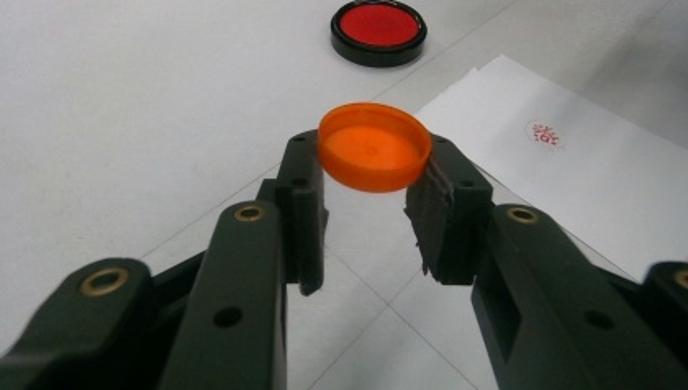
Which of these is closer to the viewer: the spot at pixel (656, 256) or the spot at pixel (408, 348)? The spot at pixel (408, 348)
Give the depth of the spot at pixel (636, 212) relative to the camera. Around 18.5cm
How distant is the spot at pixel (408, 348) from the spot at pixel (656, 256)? Around 13.1cm
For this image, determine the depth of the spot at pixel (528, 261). Around 6.1cm
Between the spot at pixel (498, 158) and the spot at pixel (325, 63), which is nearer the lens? The spot at pixel (498, 158)
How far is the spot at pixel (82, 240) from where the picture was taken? Around 16.4cm
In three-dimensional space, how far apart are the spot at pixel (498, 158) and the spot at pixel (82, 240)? Around 21.8cm
